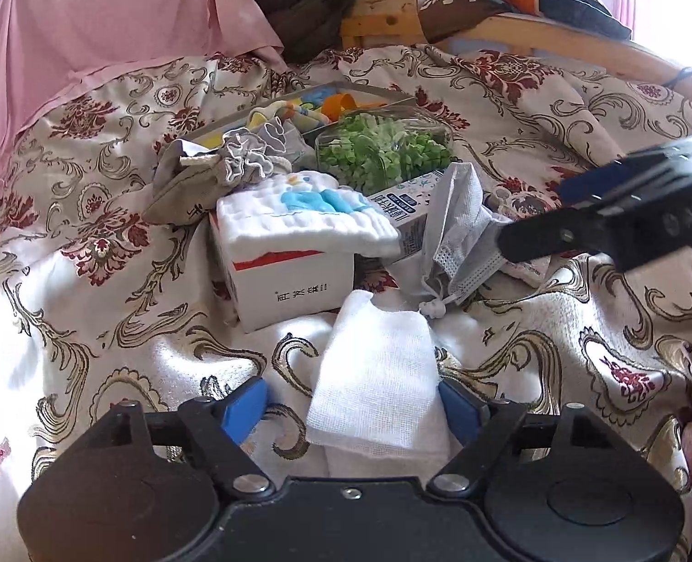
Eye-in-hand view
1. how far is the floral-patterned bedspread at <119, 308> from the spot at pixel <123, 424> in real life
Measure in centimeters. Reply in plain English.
~21cm
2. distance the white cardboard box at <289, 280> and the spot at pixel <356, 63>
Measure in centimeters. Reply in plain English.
Roughly 60cm.
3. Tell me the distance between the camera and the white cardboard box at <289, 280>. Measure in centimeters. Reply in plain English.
Roughly 20cm from the viewpoint.
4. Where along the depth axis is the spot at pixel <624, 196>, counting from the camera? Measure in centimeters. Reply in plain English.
Roughly 9cm.
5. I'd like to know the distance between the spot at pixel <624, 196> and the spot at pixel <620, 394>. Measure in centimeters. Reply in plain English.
Best guess: 10cm.
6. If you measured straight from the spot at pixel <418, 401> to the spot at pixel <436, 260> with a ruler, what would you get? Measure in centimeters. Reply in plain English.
Just about 10cm.
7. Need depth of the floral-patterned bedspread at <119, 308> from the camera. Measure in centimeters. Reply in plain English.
It's 24cm away.
